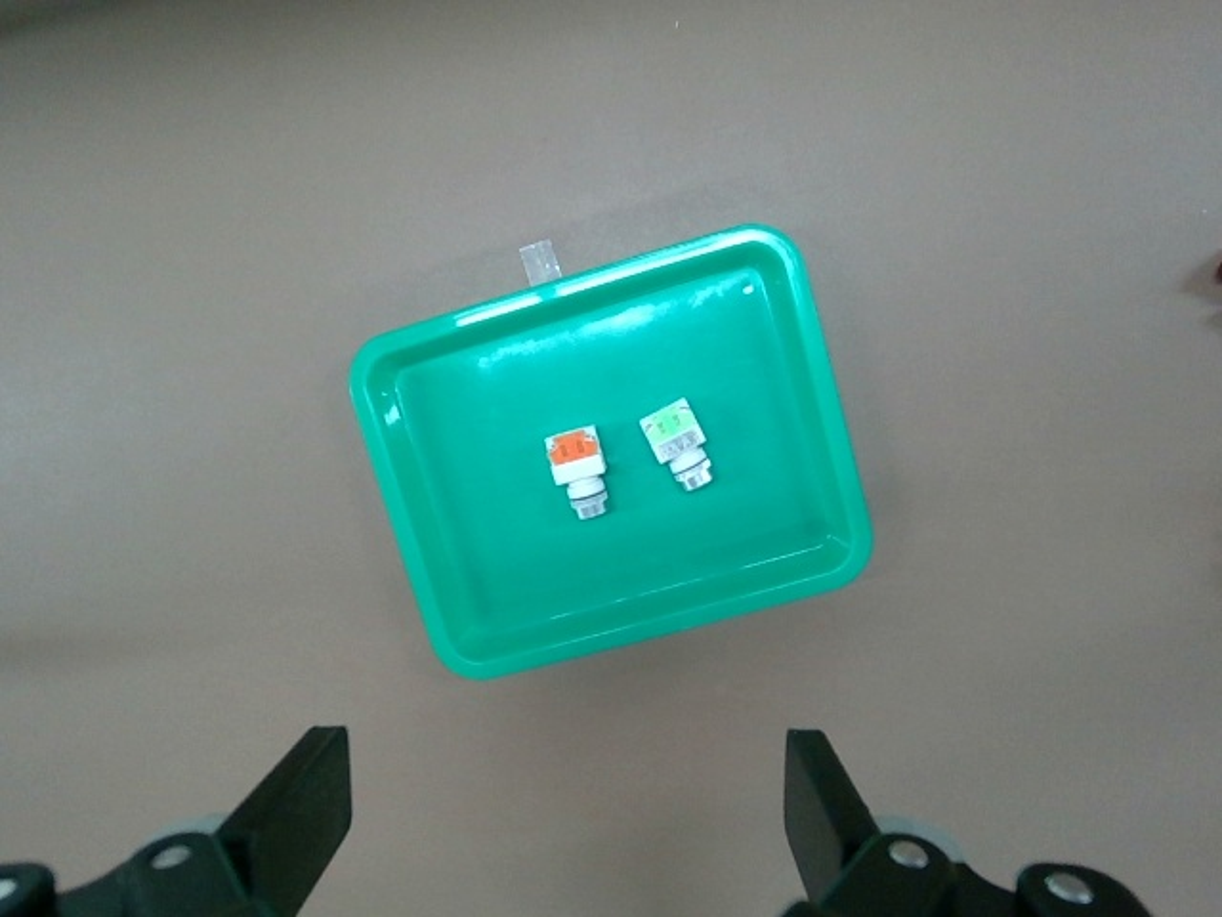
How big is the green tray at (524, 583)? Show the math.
Actual size ≈ 32.7 cm
Opposite edges: (393, 523), (834, 393)
Size in the image = √((834 - 393)² + (523 - 393)²) = 460 px
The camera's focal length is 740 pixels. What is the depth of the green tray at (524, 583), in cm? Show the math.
Depth = focal length · actual size / size in the image = 740 · 32.7 / 460 = 52.6 cm
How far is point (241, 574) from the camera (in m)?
0.579
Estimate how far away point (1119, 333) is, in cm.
52.4
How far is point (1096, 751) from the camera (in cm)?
56.2
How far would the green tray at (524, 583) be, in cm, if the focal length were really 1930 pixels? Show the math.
Depth = focal length · actual size / size in the image = 1930 · 32.7 / 460 = 137.2 cm
